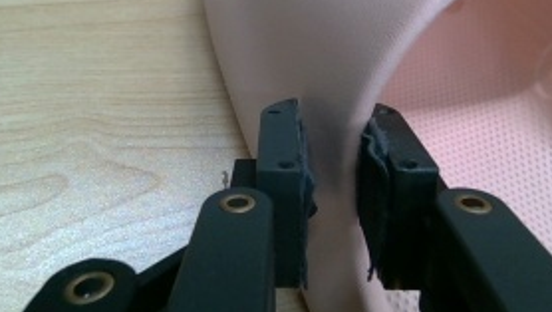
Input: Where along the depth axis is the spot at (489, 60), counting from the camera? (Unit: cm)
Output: 13.9
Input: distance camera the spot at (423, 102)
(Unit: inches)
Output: 5.6
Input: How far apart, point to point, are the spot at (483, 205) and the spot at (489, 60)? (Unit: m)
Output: 0.087
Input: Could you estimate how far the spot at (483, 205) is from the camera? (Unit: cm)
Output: 7.1
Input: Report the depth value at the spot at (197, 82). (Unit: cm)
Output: 14.1
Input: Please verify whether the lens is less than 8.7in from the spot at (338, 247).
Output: yes
